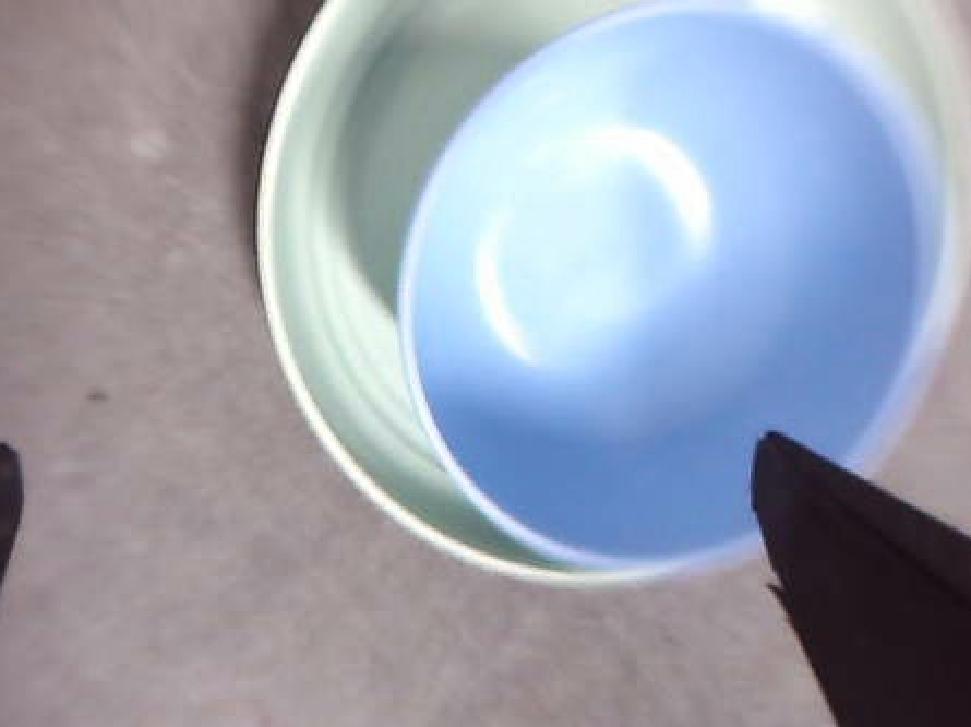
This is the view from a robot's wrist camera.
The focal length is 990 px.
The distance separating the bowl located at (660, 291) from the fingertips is 17.8 cm.
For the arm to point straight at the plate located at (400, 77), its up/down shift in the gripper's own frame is 1.6 cm up.
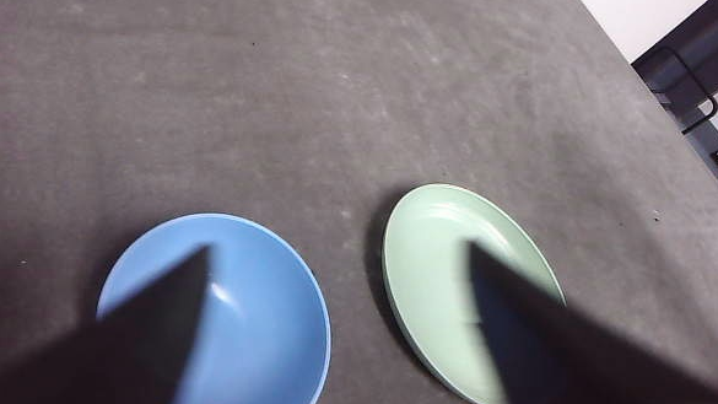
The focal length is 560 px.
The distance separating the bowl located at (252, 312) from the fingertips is 27.1 cm.
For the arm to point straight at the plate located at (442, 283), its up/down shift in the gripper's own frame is 22.4 cm down.
